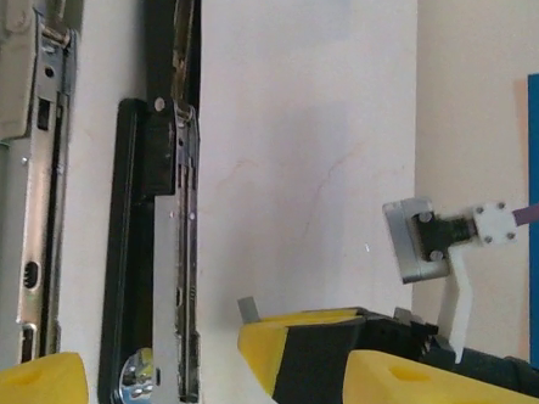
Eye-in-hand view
**Question:** Estimate the sideways and vertical offset of the silver bar at (37, 174) from the gripper's line of sight. Answer in a sentence.
**Answer:** The offset is 2.4 in to the left and 0.3 in up.

**Question:** How far is the silver bar at (37, 174) in front of your fingers, counting only the gripper's forward direction? Tell me briefly.
**Answer:** 3.1 in more.

